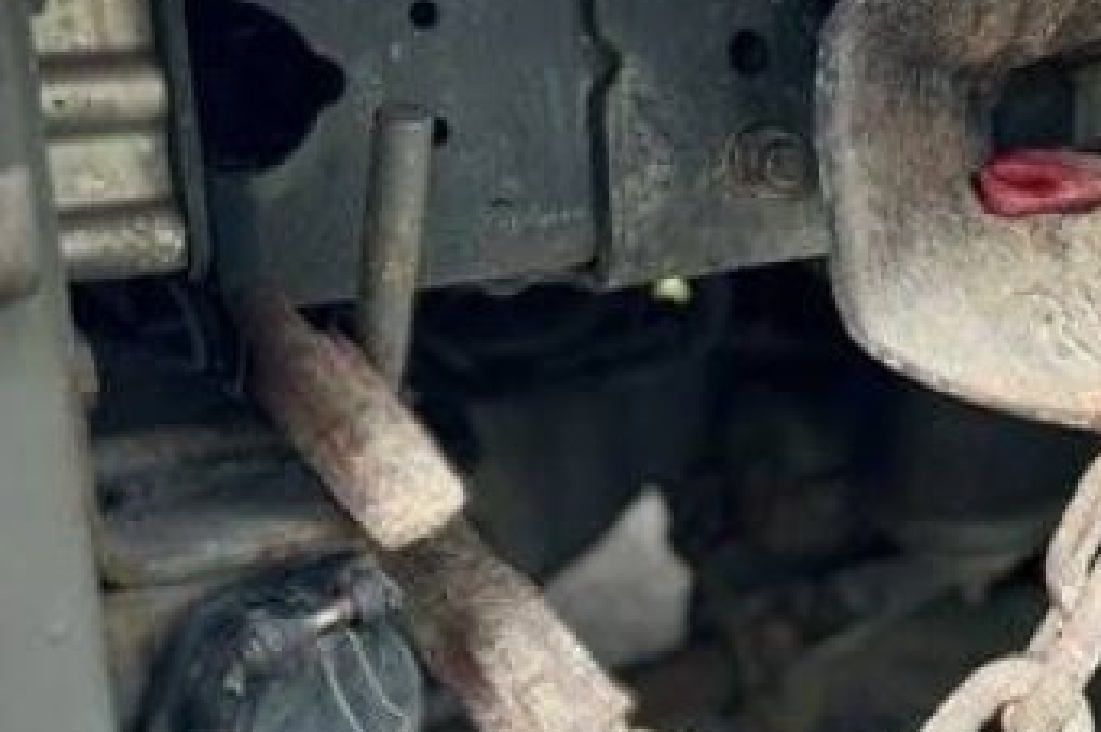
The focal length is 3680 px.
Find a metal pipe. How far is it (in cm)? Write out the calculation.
Pixel: (393, 234)
Opposite edges: (383, 377), (406, 105)
Apparent size = √((406 - 383)² + (377 - 105)²) = 273 px
True size ≈ 12.0 cm
Distance = focal length × true size / apparent size = 3680 × 12.0 / 273 = 161.8 cm
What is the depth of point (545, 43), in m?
1.667
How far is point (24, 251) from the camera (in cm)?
138.5
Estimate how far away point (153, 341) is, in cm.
170.0
